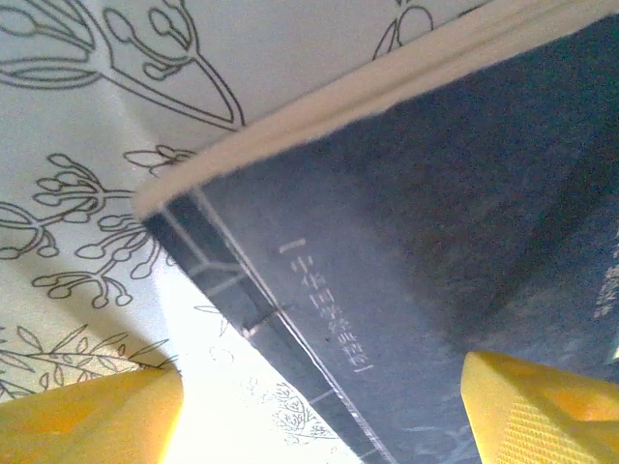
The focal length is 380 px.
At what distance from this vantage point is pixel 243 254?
0.239 ft

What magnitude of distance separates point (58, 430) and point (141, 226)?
39mm

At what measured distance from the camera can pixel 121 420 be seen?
0.224 ft

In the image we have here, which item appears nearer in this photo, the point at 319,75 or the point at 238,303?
the point at 319,75

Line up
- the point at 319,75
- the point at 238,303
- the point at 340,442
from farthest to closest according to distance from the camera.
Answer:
the point at 340,442 → the point at 238,303 → the point at 319,75

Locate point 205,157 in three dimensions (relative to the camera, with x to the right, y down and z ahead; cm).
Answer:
(-1.7, -1.2, 6.1)

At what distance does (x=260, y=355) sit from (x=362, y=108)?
6.5 cm

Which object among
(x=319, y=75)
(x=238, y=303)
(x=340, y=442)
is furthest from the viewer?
(x=340, y=442)

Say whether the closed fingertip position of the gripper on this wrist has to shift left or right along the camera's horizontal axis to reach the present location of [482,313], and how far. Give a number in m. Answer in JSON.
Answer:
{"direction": "right", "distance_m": 0.044}

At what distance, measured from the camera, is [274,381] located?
0.340 ft

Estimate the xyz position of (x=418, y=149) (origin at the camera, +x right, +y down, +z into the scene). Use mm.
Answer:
(19, -15, 68)

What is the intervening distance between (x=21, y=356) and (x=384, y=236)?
7.5cm

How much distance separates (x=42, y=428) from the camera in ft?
0.21

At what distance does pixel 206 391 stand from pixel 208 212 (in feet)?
0.18

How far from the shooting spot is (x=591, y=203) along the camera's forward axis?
8.9cm

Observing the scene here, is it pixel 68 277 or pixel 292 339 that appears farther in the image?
pixel 292 339

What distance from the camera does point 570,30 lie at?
0.211ft

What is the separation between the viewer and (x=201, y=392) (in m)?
0.10

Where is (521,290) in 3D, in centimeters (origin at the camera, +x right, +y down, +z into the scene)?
(5.6, 1.5, 10.0)

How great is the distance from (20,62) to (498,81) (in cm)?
7.2

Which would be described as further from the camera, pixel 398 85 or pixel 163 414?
pixel 163 414

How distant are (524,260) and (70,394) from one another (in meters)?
0.10

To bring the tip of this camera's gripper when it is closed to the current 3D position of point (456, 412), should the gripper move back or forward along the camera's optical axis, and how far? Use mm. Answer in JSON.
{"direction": "forward", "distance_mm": 33}

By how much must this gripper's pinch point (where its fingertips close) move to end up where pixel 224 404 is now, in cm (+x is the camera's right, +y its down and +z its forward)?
(-2.6, 1.3, 0.9)

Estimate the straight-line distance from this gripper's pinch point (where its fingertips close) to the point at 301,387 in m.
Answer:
0.02

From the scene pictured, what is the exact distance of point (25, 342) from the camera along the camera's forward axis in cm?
7.1

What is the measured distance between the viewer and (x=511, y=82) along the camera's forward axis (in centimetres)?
6.6
